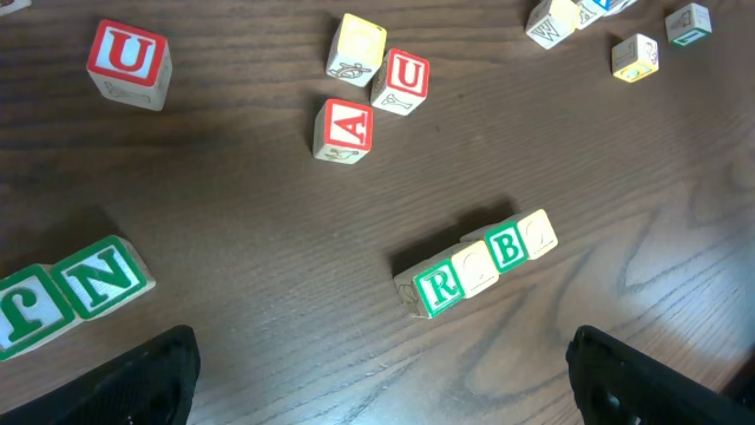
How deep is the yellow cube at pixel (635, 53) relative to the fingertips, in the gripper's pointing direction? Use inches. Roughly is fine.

13 in ahead.

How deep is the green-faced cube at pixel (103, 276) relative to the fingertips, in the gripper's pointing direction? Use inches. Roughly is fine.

3 in ahead.

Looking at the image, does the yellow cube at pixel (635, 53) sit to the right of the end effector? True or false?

true

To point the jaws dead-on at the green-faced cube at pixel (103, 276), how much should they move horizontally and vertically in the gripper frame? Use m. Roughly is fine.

Shift 0.13 m to the left and 0.03 m down.

